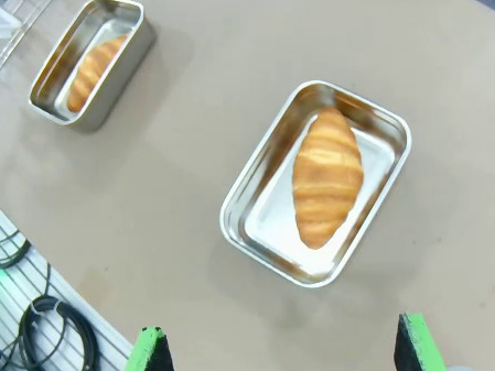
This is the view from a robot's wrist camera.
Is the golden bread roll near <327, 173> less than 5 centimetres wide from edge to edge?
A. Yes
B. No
B.
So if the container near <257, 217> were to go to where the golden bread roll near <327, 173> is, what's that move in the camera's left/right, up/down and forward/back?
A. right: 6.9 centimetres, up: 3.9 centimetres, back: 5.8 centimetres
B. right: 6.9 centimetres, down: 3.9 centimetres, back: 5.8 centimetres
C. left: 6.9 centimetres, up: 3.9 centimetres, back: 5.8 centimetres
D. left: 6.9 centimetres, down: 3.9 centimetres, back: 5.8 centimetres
A.
